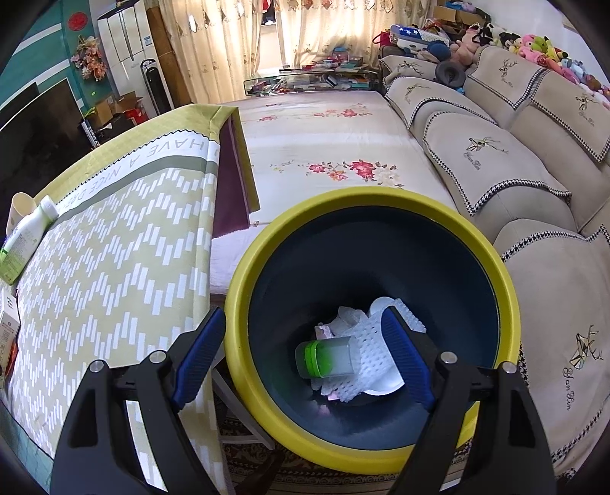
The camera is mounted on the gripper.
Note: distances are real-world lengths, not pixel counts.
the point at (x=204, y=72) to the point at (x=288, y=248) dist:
2789 mm
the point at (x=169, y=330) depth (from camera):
110 mm
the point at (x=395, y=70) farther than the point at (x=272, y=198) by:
330 mm
